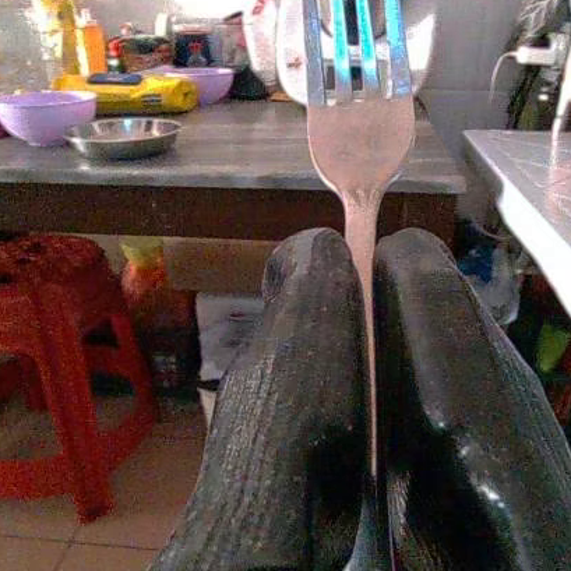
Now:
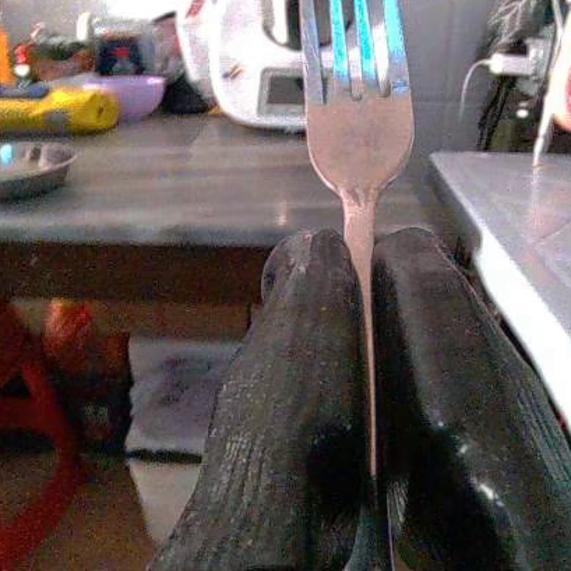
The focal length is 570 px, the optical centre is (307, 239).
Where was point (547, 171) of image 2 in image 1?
[564, 144]
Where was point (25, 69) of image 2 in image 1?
[115, 61]
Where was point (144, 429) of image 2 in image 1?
[215, 364]
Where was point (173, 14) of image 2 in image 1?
[240, 14]
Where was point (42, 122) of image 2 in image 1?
[141, 103]
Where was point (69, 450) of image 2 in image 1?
[146, 388]
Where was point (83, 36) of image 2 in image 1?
[162, 34]
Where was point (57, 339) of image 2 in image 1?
[135, 295]
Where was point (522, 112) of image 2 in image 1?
[544, 96]
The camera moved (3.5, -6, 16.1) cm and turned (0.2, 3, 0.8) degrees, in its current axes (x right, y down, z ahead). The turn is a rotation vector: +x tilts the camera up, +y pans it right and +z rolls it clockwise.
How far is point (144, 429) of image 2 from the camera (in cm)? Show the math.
Same point in image 1: (215, 364)
Lens distortion: small
Without the rotation = (215, 364) rotated by (-0.2, -3, -0.8) degrees = (186, 369)
Disparity in y = 369 - 429 = -60 px
Pixels from centre = 369 - 239 = 130 px
Depth = (focal length * move down - pixels from centre * move ahead) / disparity = (570 * (-6) - 130 * 16.1) / (-60) = (-3420 - 2093) / (-60) = -5513 / (-60) = 91.9 cm
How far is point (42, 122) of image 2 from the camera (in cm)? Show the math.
Same point in image 1: (141, 103)
Lens distortion: small
Without the rotation = (141, 103) rotated by (-0.2, -3, -0.8) degrees = (106, 105)
Disparity in x = 106 - 42 = 64 px
Pixels from centre = 106 - 307 = -201 px
Depth = (focal length * move right - pixels from centre * move ahead) / disparity = (570 * 3.5 - (-201) * 16.1) / 64 = (1995 - (-3236.1)) / 64 = 5231.1 / 64 = 81.7 cm
